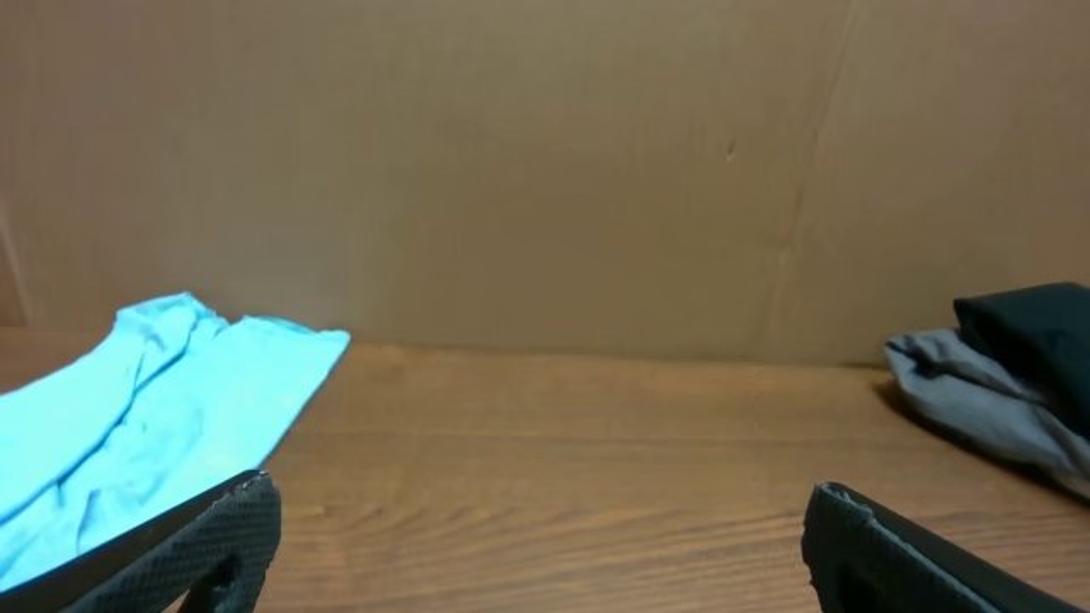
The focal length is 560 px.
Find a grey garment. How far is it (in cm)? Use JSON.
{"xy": [963, 392], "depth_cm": 56.4}
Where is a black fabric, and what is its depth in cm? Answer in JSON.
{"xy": [1024, 324], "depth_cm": 54.1}
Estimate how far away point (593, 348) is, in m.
0.665
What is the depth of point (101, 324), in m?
0.572
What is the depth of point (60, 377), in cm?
45.3
